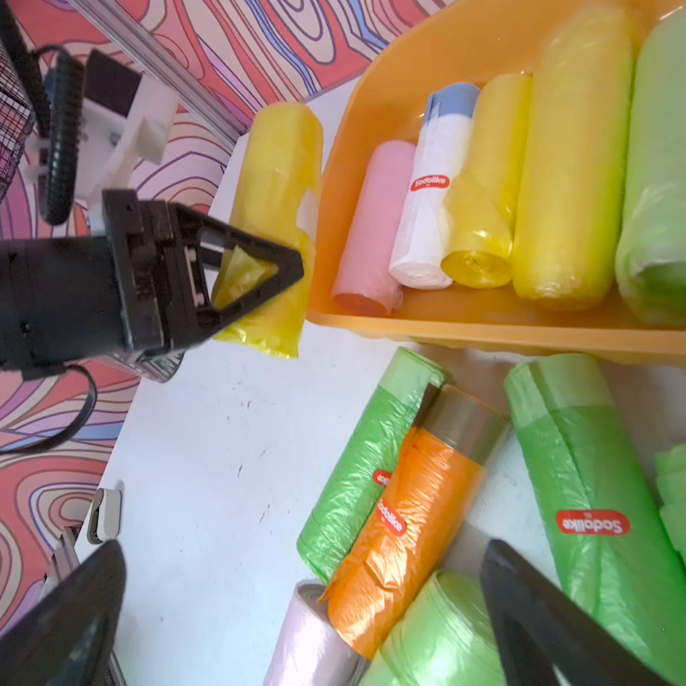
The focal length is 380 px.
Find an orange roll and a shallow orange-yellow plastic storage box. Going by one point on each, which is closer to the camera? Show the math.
Orange roll: at (425, 501), depth ≈ 21.5 cm
Shallow orange-yellow plastic storage box: at (482, 39), depth ≈ 29.6 cm
Compare the depths: 21.5 < 29.6
Closer to the camera: orange roll
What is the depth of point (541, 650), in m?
0.076
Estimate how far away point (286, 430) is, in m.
0.368
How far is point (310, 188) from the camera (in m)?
0.236
